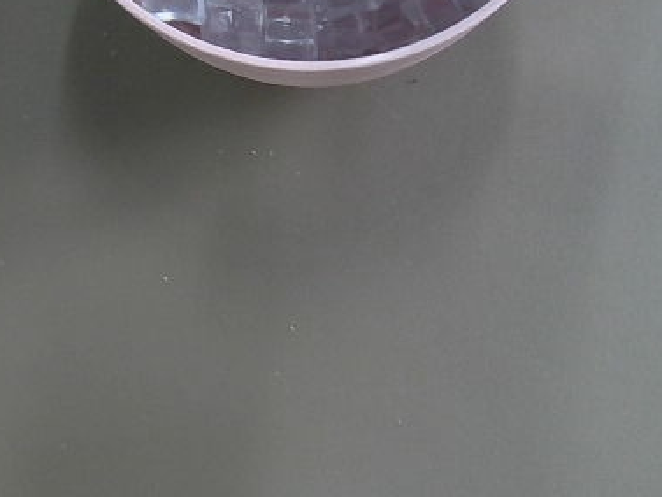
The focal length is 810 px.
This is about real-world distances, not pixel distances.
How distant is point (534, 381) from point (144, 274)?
17.6 centimetres

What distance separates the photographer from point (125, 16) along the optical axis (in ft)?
1.227

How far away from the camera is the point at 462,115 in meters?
0.368

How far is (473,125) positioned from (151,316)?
0.548 feet

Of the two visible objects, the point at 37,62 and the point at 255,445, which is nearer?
the point at 255,445

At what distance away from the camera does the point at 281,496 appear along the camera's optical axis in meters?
0.345

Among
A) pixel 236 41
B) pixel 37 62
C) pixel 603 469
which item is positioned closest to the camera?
pixel 236 41

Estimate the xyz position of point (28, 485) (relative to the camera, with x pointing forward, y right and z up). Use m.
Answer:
(0.344, -0.128, -0.100)

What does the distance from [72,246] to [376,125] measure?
0.480 ft

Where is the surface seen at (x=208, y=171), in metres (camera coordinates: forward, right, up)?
(0.364, -0.055, 0.035)

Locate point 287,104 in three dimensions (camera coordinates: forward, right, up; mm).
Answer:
(369, -20, 66)

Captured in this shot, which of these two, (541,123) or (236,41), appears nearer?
(236,41)

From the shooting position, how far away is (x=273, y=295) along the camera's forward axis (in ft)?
1.170

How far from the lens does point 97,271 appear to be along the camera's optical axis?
0.357 meters

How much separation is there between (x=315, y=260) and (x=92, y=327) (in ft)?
0.333

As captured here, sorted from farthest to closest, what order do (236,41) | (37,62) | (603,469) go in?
1. (37,62)
2. (603,469)
3. (236,41)

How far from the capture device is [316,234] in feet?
1.182

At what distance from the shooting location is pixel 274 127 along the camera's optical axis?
1.204 ft

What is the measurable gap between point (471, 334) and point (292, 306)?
7.9 cm

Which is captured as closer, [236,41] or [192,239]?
[236,41]

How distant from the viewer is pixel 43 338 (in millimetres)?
353

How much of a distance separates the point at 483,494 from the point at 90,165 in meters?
0.223

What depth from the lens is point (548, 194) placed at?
0.364 metres
